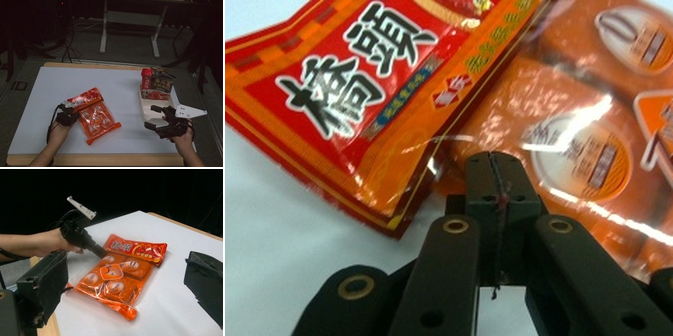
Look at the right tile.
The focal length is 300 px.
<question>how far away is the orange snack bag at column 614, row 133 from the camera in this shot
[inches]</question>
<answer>It's 4.8 inches away.</answer>
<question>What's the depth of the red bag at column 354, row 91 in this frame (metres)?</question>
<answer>It's 0.124 metres away.</answer>
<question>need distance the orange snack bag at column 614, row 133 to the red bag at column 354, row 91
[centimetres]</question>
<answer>Somewhere around 10.7 centimetres.</answer>
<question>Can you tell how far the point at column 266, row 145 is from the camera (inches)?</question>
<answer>4.5 inches or so.</answer>
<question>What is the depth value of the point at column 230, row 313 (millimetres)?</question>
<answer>The point at column 230, row 313 sits about 101 millimetres away.</answer>
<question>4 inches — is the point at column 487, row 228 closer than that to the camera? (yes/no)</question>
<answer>yes</answer>
